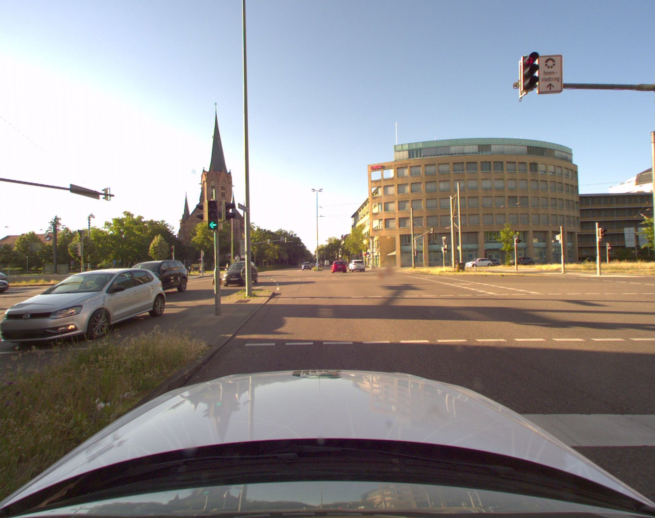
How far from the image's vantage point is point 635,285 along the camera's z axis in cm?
1472

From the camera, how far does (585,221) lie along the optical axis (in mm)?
77683

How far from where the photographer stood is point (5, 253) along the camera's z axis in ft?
170

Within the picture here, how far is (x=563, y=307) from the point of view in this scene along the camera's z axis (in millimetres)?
9050

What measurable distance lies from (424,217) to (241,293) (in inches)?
2186

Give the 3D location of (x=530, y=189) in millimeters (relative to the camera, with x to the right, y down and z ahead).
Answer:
(41279, -13960, 63540)

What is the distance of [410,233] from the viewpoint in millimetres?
63046

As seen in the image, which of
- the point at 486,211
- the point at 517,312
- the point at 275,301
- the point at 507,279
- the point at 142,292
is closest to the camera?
the point at 142,292

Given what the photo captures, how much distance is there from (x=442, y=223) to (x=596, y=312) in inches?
2237

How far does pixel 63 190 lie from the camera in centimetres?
1626

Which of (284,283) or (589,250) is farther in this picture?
(589,250)

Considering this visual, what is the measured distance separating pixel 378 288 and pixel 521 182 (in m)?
63.5

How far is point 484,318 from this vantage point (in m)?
7.43

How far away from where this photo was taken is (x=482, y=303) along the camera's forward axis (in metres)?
9.92

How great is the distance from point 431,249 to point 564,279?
45732 mm

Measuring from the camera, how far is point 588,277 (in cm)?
1972

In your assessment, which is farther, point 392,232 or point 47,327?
point 392,232

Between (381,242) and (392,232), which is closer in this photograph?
(392,232)

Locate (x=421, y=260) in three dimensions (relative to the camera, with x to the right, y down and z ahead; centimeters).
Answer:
(1928, 34, 6332)

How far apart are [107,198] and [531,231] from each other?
235ft

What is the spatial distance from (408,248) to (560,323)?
2293 inches

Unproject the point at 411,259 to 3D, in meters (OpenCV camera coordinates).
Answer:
(17.35, 0.19, 63.64)

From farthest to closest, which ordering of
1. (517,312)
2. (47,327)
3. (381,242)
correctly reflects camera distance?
(381,242), (517,312), (47,327)
